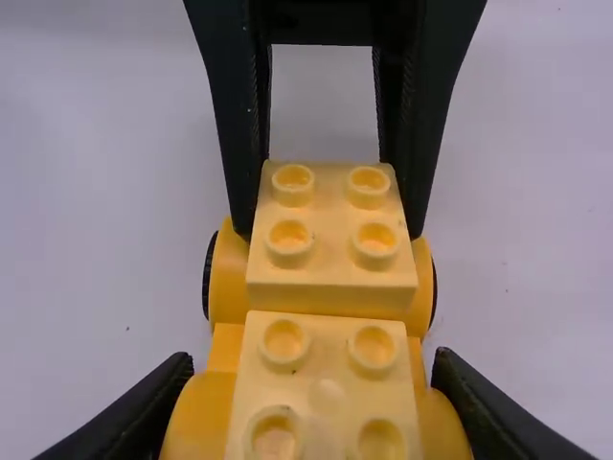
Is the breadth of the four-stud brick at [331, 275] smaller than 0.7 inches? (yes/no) No.
